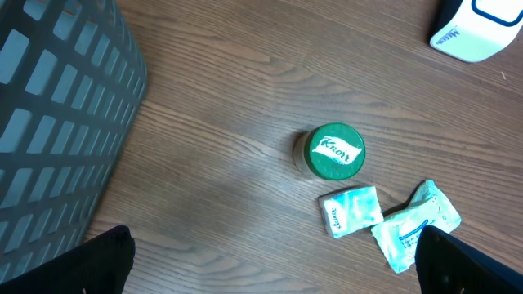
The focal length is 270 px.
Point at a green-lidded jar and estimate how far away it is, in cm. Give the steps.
Location: (329, 148)
Opposite edges: (329, 123), (329, 180)
Size in pixels = 180 - 123 = 57 px
Physical size ≈ 6.3 cm
Distance = focal length × physical size / size in pixels = 270 × 6.3 / 57 = 29.8 cm
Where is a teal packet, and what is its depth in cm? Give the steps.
Location: (351, 209)
Opposite edges: (323, 218), (379, 203)
Size in pixels = √((379 - 323)² + (218 - 203)²) = 58 px
Physical size ≈ 7.7 cm
Distance = focal length × physical size / size in pixels = 270 × 7.7 / 58 = 35.8 cm
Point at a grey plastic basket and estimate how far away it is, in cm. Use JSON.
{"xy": [73, 69], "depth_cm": 17.9}
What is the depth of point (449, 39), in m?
0.381
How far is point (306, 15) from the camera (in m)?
0.395
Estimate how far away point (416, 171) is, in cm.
39.3
